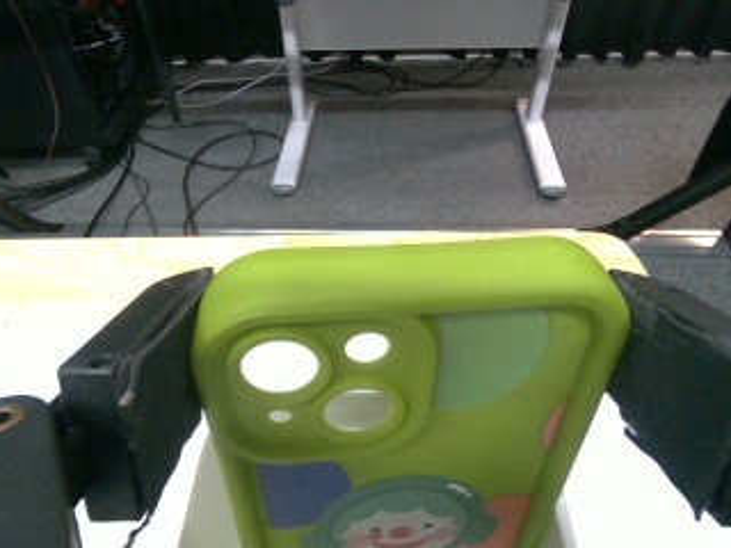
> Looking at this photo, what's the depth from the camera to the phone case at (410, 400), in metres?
0.084 metres.
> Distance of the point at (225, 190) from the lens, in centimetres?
141.6 centimetres.
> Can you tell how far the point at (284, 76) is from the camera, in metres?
1.878 metres.
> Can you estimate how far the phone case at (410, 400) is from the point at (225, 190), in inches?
55.8 inches.
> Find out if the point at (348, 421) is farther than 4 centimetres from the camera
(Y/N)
Y.
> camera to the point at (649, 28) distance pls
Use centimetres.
181.8 centimetres.
